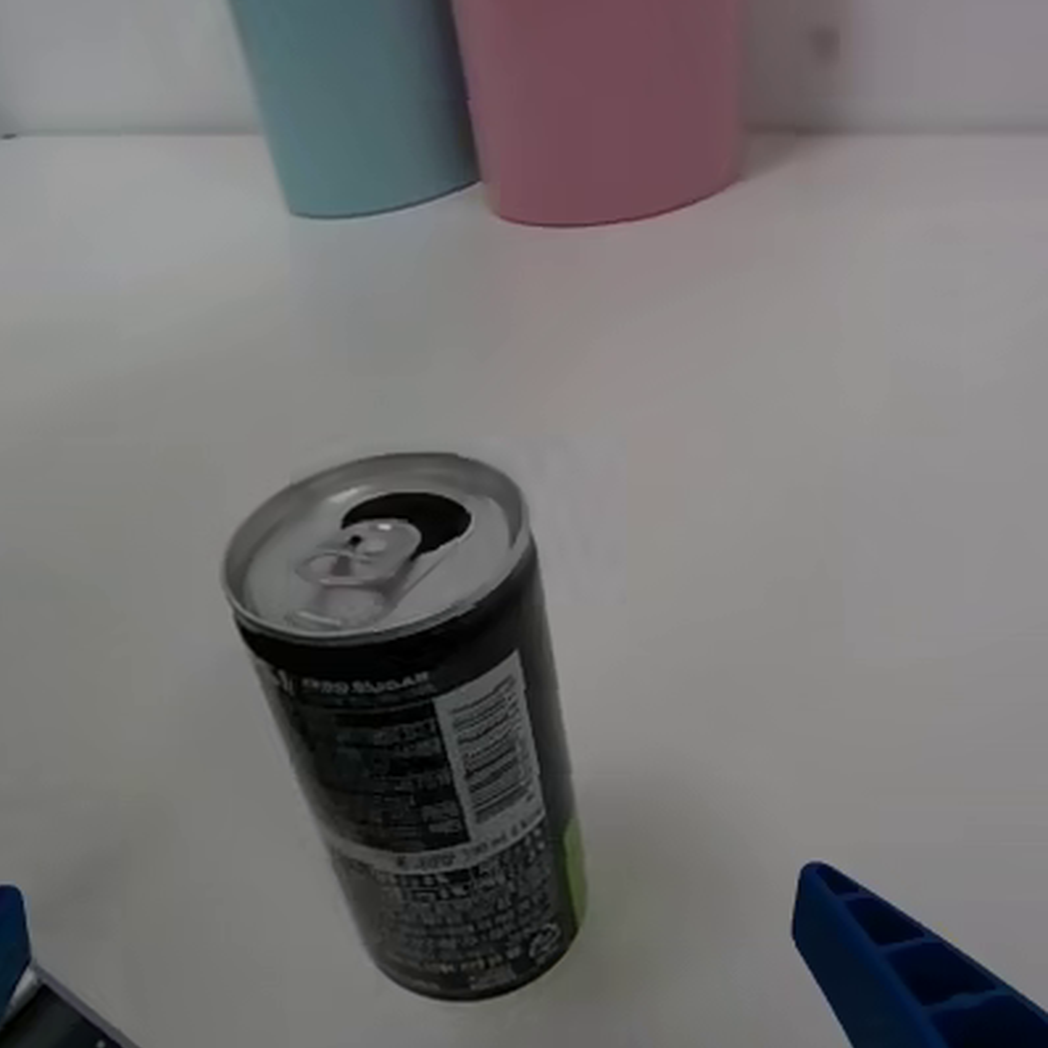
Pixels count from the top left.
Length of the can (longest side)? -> 4.4 in
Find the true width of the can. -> 1.9 in
